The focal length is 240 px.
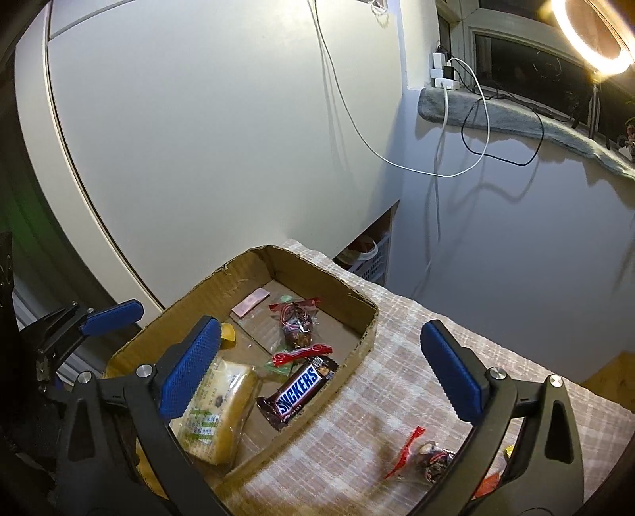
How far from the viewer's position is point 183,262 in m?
0.283

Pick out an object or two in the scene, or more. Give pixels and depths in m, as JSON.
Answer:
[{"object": "wrapped bread slab", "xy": [218, 405], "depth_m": 0.161}, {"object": "red-twist nut snack", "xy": [296, 330], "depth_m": 0.235}, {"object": "open cardboard box", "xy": [330, 278], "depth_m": 0.238}, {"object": "checked cloth", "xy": [397, 377], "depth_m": 0.209}]

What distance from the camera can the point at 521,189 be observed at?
0.404 meters

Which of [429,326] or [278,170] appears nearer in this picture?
[429,326]

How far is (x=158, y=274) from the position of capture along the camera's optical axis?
0.837 feet

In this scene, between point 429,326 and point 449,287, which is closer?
point 429,326

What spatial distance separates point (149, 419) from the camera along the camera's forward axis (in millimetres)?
41

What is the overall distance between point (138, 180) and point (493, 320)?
95.9 cm

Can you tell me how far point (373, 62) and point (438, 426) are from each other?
57.7cm

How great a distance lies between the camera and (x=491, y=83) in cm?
74.4

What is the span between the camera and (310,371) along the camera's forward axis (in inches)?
8.12

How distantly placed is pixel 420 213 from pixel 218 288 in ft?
1.940

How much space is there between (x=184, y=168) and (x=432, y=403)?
1.199ft

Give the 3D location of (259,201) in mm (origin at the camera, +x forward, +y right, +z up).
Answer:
(351, -88, 75)

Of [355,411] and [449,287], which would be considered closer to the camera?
[355,411]

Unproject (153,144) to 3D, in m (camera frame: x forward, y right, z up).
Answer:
(0.199, -0.178, 0.115)

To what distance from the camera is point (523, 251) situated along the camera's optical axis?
1.558ft

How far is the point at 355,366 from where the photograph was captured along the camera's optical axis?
20.8cm
